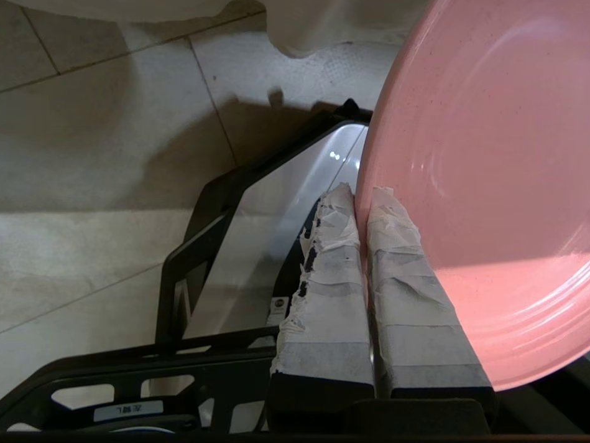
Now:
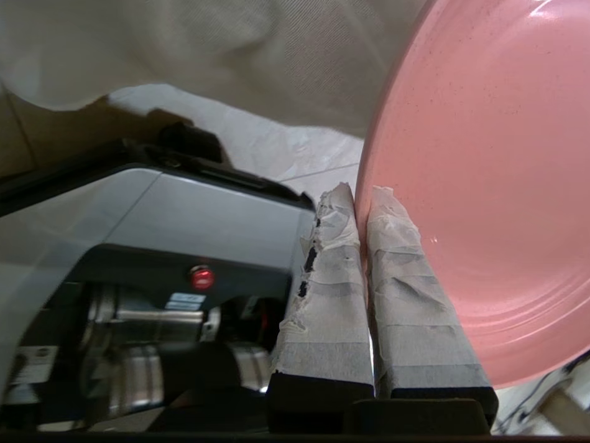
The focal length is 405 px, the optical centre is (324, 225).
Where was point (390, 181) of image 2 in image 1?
moved
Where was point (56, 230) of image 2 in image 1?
[296, 185]
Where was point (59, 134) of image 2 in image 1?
[251, 137]
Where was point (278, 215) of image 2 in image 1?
hidden
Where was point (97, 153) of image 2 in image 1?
[311, 123]
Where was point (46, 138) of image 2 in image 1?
[243, 142]
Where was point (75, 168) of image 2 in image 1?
[300, 136]
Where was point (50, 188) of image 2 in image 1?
[287, 153]
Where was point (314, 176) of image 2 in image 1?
hidden
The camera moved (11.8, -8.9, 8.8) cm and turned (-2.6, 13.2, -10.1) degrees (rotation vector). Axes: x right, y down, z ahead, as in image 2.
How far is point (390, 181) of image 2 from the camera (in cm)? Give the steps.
Match in image 1: it moved, so can't triangulate
Estimated depth ≈ 14.4 cm
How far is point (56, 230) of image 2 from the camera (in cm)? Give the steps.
Match in image 1: (296, 185)
Lens distortion: small
With the camera's turn undone = (296, 185) rotated by (2.6, -13.2, 10.1) degrees = (209, 151)
Disparity in x = 209 - 56 = 153 px
Pixels from centre = 209 - 324 = -115 px
Depth = (focal length × move right - pixels from centre × move ahead) / disparity = (405 × 11.8 - (-115) × 8.8) / 153 = (4779 - (-1012)) / 153 = 5791 / 153 = 37.8 cm
